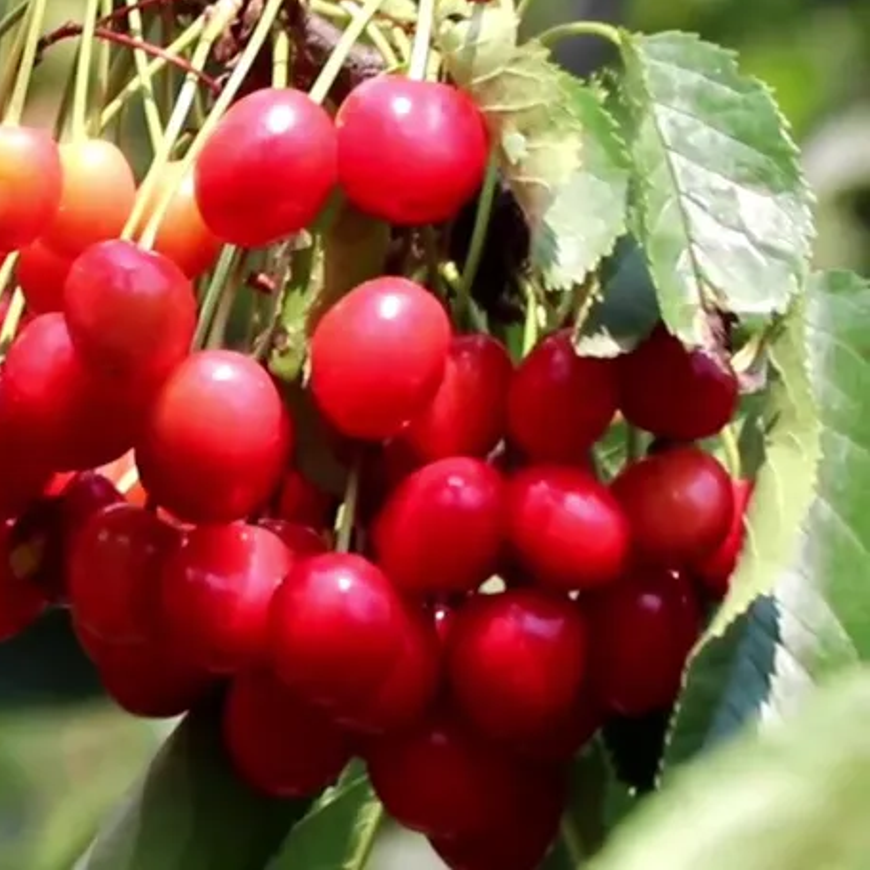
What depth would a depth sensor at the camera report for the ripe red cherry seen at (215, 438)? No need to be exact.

415 millimetres

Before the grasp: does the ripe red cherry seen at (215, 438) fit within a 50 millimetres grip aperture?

yes

